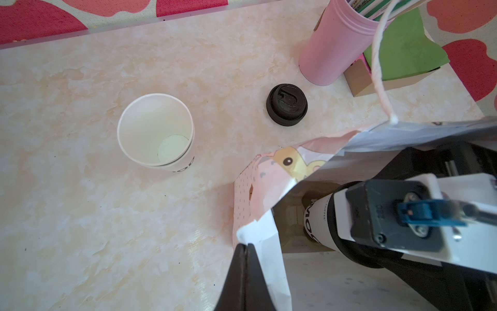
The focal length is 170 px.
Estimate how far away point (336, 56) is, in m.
0.333
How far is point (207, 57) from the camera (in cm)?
39.6
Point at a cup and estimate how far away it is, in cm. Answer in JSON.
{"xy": [156, 128], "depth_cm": 27.7}
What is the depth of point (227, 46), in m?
0.412
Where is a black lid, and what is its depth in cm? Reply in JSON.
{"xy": [287, 101], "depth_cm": 36.6}
